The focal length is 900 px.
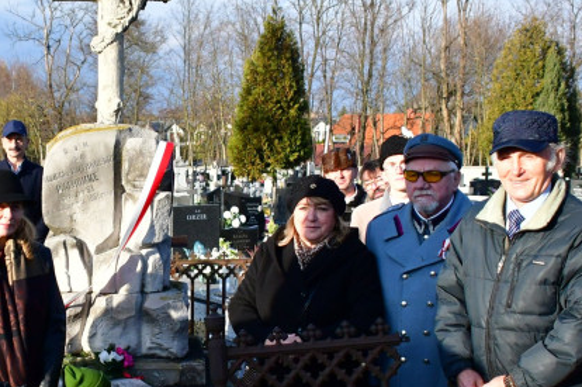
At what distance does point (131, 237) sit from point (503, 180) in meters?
3.91

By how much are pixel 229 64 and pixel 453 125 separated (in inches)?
344

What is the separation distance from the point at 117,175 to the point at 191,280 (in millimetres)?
1651

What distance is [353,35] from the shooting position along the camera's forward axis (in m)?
33.3

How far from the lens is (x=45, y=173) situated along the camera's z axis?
6.77 metres

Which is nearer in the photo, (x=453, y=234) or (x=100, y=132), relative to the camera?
(x=453, y=234)

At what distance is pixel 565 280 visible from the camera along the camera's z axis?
3.25m

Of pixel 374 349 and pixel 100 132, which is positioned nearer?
pixel 374 349

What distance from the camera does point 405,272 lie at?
4.03m

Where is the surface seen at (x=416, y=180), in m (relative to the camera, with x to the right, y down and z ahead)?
(0.52, -0.05, 4.02)

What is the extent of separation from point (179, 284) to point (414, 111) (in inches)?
1298

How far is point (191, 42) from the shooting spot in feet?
120

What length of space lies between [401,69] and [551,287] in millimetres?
37352

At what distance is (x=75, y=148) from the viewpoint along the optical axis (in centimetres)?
675

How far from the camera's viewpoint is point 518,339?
3.28 meters

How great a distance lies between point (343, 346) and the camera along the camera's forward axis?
3.62 meters

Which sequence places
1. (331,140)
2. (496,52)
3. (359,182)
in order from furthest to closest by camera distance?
(496,52) > (331,140) > (359,182)

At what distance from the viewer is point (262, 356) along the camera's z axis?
3549mm

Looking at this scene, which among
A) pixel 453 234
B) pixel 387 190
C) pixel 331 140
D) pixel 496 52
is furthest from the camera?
pixel 496 52

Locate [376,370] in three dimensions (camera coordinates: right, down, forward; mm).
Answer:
(333, 709, 3683)

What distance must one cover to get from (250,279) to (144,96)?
103 ft

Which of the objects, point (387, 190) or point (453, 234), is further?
point (387, 190)

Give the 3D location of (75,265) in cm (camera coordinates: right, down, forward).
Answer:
(-162, 53, 664)
